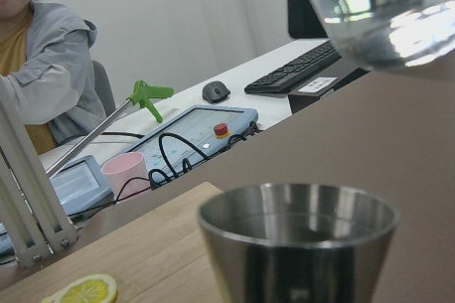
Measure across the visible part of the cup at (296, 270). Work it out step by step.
Actual span ≈ 4.6 cm
Endpoints: (214, 270), (379, 270)
Span in the image = 379 − 214 = 165 px
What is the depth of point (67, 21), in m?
1.215
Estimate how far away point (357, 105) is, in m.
0.731
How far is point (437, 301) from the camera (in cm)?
35.8
